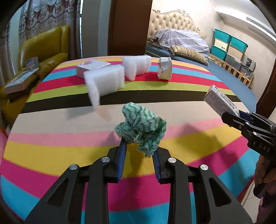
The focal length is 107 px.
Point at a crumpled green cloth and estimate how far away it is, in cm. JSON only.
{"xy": [141, 125], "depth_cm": 10.1}
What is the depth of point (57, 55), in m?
0.744
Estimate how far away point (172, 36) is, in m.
1.310
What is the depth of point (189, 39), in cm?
138.5
